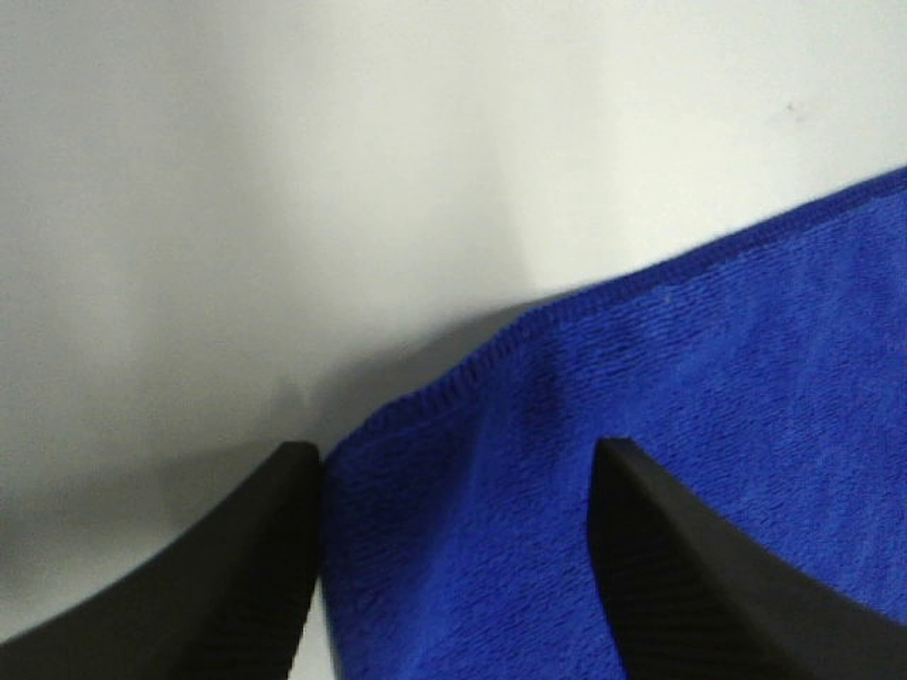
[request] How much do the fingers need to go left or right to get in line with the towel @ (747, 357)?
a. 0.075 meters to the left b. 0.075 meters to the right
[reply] b
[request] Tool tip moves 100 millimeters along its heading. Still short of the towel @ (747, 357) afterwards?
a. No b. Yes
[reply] a
